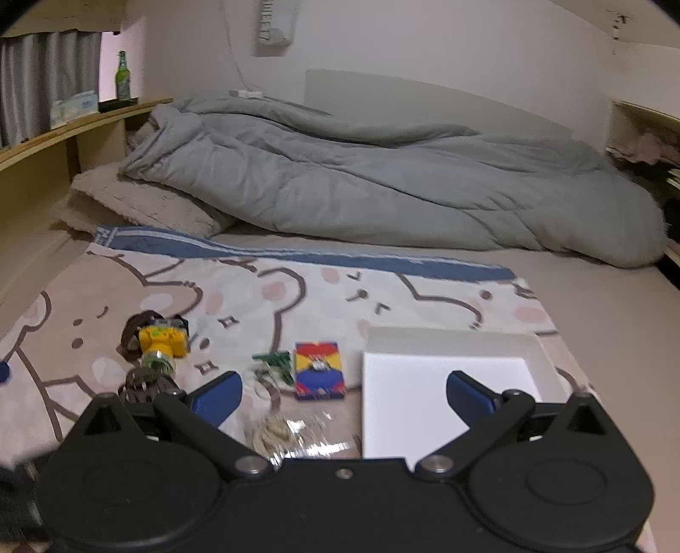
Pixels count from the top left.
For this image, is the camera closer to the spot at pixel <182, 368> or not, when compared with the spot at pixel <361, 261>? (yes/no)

yes

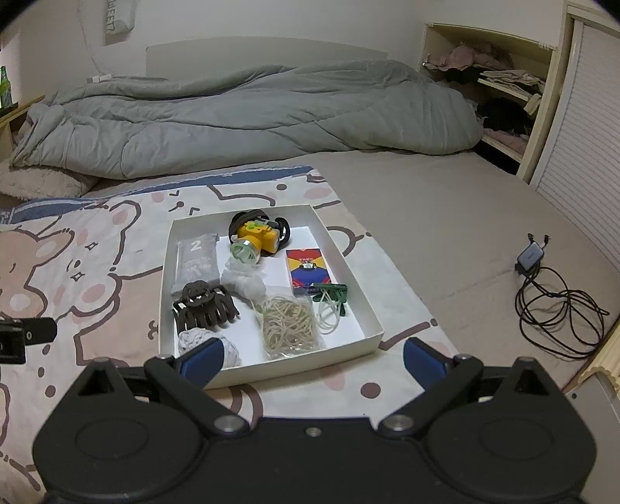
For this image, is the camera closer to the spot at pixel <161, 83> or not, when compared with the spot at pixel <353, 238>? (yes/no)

no

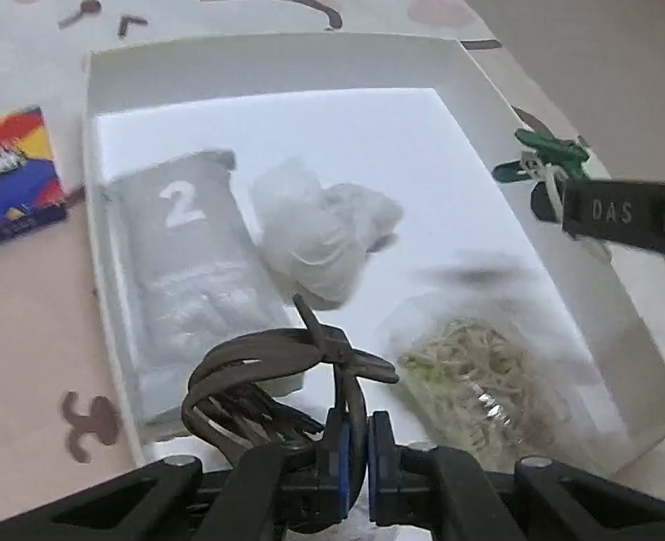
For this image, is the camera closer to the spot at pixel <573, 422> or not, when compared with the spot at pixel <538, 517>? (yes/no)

no

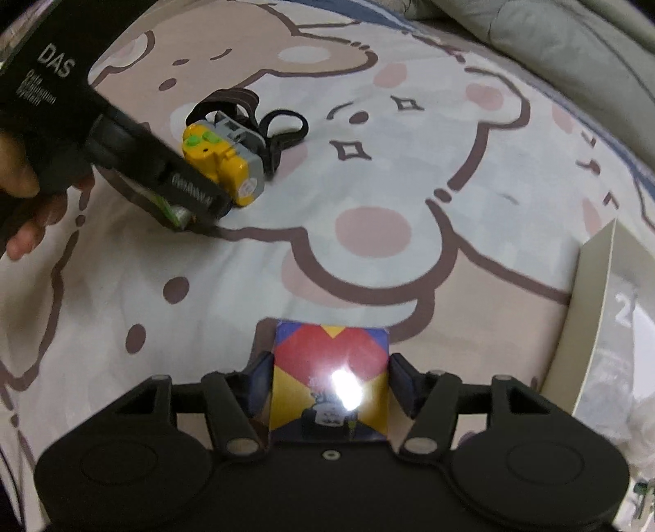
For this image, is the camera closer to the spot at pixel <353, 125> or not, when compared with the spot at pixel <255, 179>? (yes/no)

no

